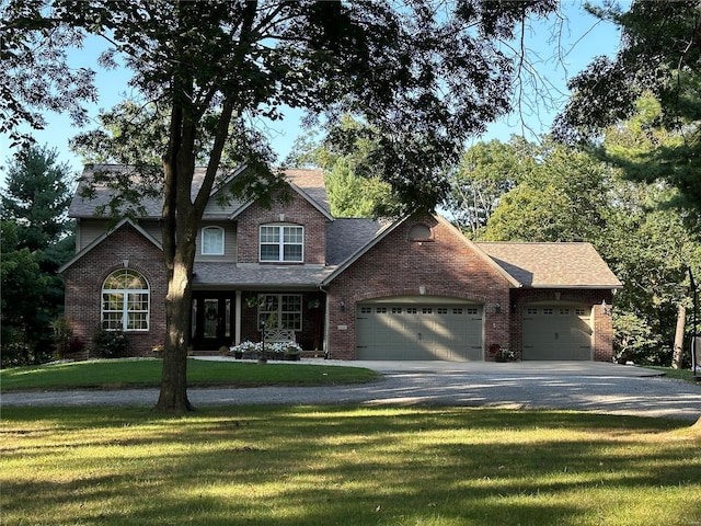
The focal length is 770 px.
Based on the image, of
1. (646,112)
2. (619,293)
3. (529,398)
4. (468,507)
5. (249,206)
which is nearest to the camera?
(468,507)

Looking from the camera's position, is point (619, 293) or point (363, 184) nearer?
point (619, 293)

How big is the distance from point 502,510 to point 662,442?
4.65m

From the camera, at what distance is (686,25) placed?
11.2 m

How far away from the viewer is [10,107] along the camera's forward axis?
40.5 feet

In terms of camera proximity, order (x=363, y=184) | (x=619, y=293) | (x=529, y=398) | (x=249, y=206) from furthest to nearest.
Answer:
(x=363, y=184)
(x=619, y=293)
(x=249, y=206)
(x=529, y=398)

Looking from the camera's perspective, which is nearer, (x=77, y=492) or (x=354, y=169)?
(x=77, y=492)

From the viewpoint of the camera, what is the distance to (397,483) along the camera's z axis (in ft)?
22.6

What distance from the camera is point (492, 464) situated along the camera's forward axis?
7926 millimetres

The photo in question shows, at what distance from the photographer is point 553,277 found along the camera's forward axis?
28984mm

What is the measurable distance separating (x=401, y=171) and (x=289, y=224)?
15329mm

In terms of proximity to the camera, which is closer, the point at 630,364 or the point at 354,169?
the point at 354,169

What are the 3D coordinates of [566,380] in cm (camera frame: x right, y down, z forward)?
(570, 310, 2027)

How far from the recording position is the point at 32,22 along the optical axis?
33.6 ft

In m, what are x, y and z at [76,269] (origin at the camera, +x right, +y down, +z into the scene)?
(-10.00, 0.22, 28.03)

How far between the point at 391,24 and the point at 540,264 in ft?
62.6

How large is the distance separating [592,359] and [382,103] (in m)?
19.1

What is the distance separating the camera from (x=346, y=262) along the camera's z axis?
27484 millimetres

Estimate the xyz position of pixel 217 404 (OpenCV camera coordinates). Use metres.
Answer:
(-2.51, 2.67, 14.51)

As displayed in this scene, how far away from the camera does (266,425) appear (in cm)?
1108

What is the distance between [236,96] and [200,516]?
7587mm

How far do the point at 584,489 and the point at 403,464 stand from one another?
193 cm

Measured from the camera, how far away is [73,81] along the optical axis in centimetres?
1357
